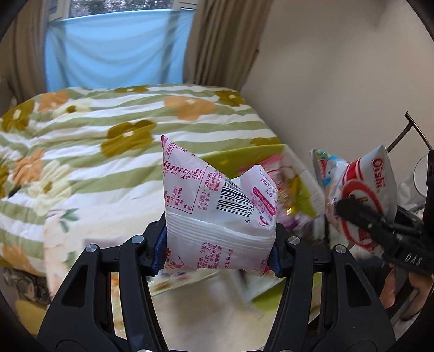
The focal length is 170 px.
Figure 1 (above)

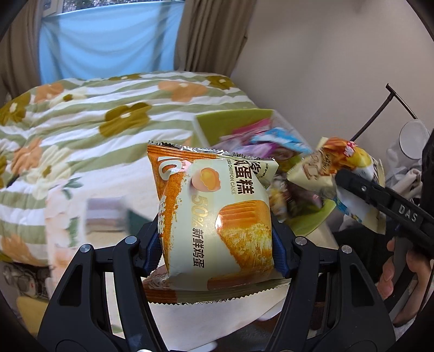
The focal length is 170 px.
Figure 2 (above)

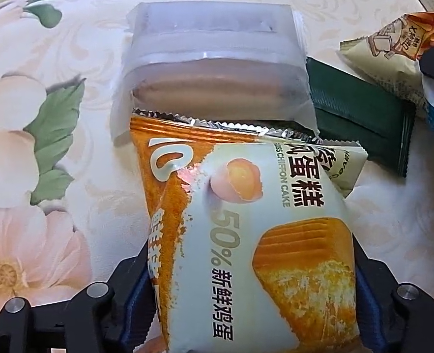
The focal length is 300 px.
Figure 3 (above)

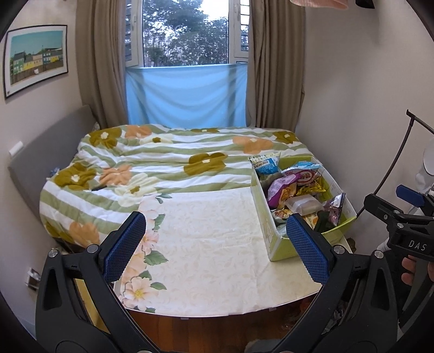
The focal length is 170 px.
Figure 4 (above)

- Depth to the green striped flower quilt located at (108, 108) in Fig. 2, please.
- roughly 68.1 cm
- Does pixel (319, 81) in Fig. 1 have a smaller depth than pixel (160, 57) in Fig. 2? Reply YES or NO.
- YES
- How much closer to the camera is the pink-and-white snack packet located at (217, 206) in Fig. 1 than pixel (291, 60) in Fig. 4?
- 113.0 cm
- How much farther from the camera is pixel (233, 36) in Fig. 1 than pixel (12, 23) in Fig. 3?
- 85.5 cm
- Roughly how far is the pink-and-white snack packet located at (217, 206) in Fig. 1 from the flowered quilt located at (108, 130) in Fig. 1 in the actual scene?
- roughly 80.0 cm
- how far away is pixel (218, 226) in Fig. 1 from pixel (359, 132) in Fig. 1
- roughly 87.7 cm
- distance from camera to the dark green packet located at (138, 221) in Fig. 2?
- roughly 29.2 cm
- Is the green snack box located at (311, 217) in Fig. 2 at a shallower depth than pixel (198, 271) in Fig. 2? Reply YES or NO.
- NO
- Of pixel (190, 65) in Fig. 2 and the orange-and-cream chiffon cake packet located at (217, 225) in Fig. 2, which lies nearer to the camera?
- the orange-and-cream chiffon cake packet located at (217, 225) in Fig. 2
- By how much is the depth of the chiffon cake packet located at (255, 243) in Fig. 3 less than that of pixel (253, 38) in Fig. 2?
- 93.1 cm
